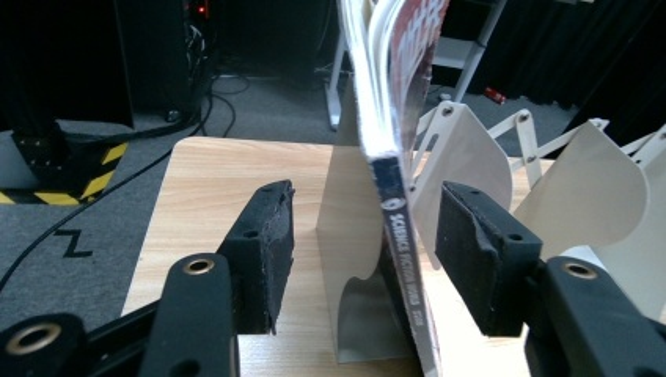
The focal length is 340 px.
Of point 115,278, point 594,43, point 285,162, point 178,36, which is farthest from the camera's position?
point 594,43

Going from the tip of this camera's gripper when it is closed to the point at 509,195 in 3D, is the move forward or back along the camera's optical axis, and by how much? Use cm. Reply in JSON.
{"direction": "forward", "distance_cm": 11.6}

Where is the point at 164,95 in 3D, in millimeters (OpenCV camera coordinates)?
(-675, -376, 1365)

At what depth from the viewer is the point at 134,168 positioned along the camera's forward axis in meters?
1.205

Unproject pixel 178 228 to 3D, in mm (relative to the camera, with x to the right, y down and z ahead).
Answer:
(-146, 39, 324)

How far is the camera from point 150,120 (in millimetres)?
1410

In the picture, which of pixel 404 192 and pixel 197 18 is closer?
pixel 404 192

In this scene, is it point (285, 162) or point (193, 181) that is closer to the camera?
point (193, 181)

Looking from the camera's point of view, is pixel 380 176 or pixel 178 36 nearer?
pixel 380 176

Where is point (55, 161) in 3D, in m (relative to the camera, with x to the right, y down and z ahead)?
(-0.910, -0.090, 1.112)

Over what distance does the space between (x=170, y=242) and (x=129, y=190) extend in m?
0.973

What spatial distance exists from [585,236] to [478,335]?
134 millimetres

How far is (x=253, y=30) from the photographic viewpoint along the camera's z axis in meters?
1.754

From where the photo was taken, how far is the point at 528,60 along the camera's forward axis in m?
2.145

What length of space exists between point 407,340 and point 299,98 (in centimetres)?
163.8

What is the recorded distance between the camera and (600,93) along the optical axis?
1.384 metres

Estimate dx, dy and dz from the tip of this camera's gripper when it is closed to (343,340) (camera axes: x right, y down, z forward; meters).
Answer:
(-0.001, 0.116, 0.161)

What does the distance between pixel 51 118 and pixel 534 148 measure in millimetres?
1331

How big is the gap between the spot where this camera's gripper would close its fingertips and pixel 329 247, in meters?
0.193

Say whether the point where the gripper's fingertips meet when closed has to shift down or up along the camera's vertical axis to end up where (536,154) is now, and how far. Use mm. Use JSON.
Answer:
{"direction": "up", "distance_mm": 40}

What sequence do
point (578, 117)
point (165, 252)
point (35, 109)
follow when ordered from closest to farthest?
point (165, 252), point (35, 109), point (578, 117)

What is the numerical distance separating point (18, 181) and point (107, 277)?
0.475 meters

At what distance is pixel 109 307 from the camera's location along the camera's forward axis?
2.797ft

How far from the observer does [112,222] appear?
103.0 centimetres

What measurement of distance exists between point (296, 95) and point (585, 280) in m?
1.826

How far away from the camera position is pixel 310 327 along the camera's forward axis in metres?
0.278

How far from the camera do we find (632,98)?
1277mm
